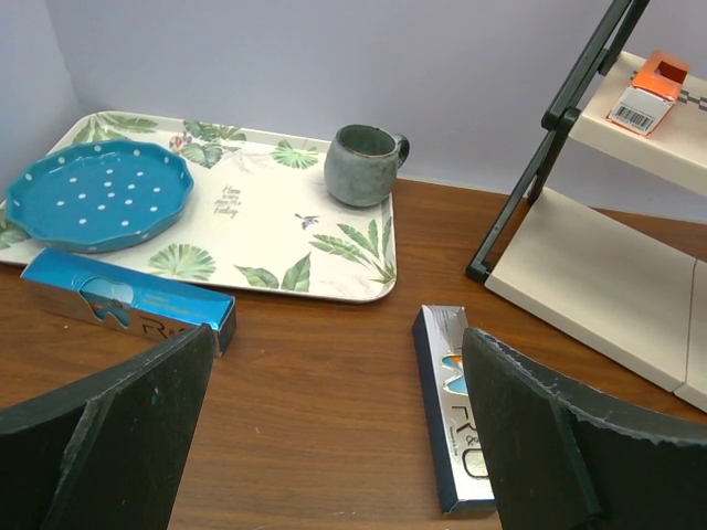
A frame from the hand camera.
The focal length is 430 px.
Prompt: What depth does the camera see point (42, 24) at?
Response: 533 millimetres

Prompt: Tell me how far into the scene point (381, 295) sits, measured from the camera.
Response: 479 millimetres

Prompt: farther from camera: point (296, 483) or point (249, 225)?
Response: Point (249, 225)

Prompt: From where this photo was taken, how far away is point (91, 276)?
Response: 392 millimetres

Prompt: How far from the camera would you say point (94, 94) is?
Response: 619 millimetres

